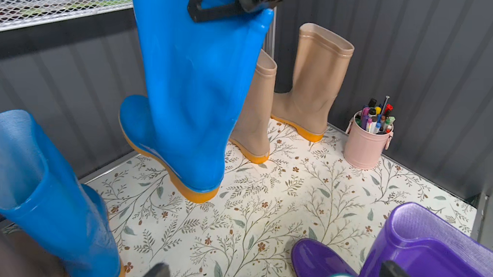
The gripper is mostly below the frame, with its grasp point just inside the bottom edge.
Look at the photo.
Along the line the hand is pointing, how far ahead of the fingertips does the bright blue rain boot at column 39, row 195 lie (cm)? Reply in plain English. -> The forward distance from the fingertips along the gripper's axis to the bright blue rain boot at column 39, row 195 is 12.6 centimetres.
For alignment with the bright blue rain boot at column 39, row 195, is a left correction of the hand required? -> yep
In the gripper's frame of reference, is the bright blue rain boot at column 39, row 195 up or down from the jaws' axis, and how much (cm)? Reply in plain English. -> The up/down offset of the bright blue rain boot at column 39, row 195 from the tool axis, in the gripper's frame, is 7.1 centimetres down.
